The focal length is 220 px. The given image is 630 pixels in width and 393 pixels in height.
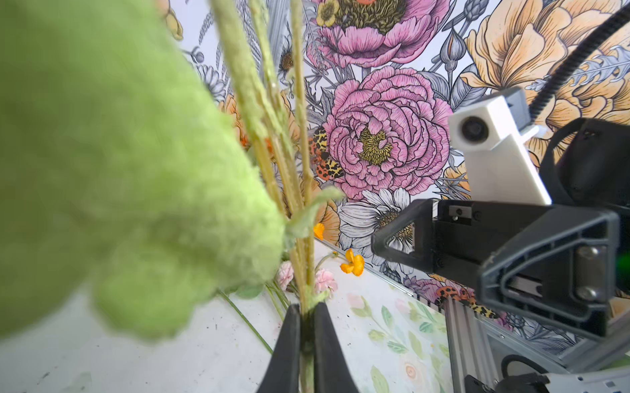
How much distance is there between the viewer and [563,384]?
0.332 m

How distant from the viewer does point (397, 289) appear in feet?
2.088

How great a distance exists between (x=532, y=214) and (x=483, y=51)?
0.480 metres

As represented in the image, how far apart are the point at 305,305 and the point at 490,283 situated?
97mm

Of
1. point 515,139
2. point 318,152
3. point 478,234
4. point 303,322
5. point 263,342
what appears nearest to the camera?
point 303,322

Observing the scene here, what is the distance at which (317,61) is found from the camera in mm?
614

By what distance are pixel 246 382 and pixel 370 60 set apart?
678 millimetres

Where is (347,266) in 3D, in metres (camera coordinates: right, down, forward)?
(0.090, 0.184, 0.645)

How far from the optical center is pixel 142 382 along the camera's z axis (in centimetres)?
32.7

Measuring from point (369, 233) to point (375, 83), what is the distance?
40.5 centimetres

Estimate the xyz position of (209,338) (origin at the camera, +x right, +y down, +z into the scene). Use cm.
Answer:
(-18.8, 23.5, 39.9)

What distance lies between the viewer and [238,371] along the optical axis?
37.4 centimetres

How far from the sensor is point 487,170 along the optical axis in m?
0.179

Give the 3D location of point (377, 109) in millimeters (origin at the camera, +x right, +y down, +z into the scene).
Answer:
(164, -216, 593)

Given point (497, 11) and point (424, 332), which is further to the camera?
point (424, 332)

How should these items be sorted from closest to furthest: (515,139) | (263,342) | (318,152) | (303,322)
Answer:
(303,322) < (515,139) < (263,342) < (318,152)

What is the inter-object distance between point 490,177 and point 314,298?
0.172 metres

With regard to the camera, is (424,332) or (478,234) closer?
(478,234)

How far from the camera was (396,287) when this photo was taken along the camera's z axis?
2.117 ft

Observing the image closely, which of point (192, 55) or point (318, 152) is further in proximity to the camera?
point (318, 152)

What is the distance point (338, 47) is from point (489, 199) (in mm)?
544

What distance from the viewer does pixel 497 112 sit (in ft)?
0.514

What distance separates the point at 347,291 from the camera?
1.898 feet
